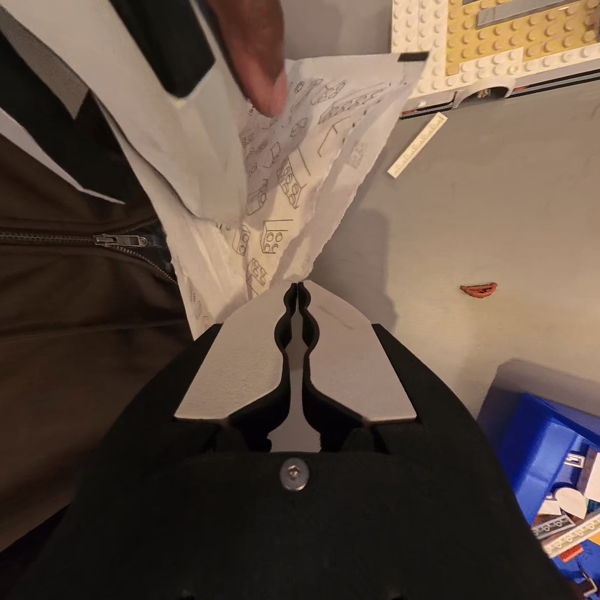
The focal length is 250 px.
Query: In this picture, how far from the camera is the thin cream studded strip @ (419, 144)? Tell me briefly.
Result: The camera is 182 mm from the thin cream studded strip @ (419, 144).
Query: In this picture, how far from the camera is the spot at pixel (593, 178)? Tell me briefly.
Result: The camera is 155 mm from the spot at pixel (593, 178).
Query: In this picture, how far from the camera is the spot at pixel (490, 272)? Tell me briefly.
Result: The camera is 177 mm from the spot at pixel (490, 272).
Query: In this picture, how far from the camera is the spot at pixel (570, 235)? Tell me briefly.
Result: The camera is 161 mm from the spot at pixel (570, 235).
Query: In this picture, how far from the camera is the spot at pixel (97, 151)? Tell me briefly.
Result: The camera is 100 mm from the spot at pixel (97, 151).
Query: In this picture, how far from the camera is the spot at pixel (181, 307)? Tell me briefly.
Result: The camera is 269 mm from the spot at pixel (181, 307).
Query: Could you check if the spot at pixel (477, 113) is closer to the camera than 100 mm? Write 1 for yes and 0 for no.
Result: 0
